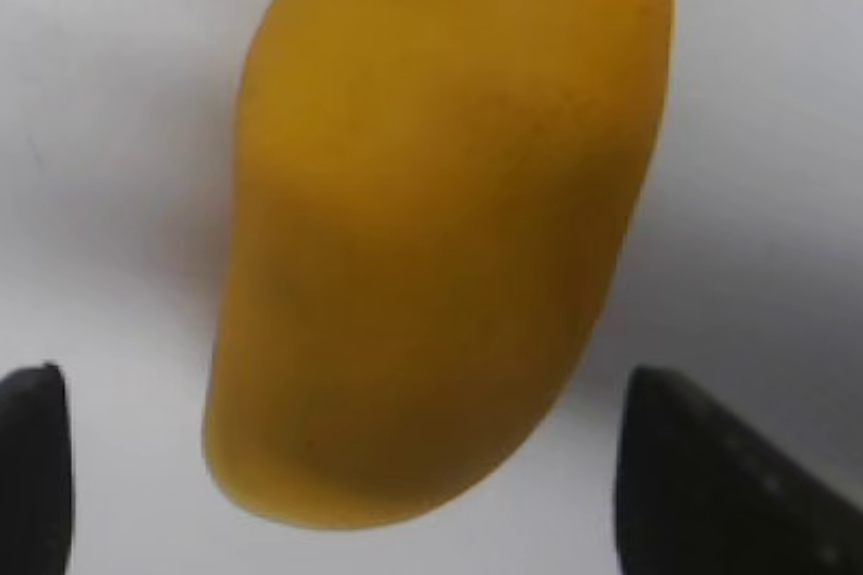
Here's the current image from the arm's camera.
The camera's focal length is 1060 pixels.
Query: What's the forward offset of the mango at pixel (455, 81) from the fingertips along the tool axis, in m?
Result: 0.039 m
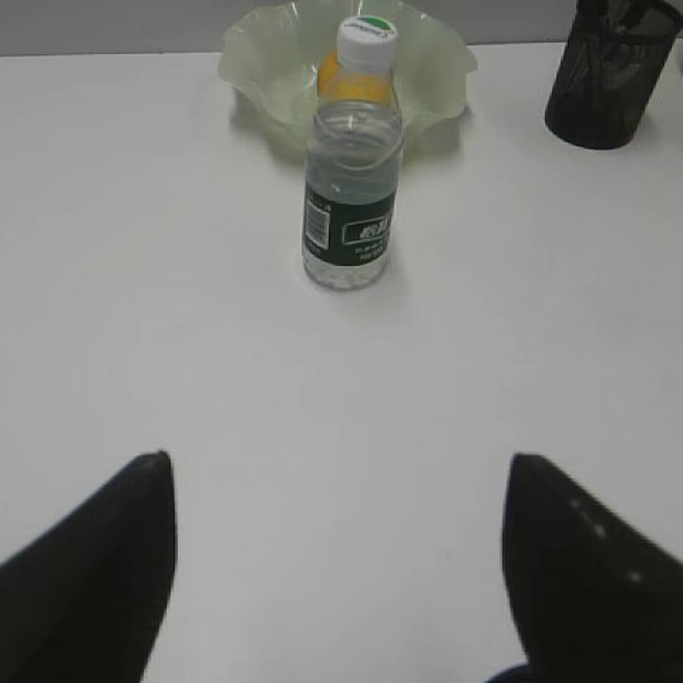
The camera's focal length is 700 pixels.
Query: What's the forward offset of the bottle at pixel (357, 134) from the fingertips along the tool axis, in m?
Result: 0.302 m
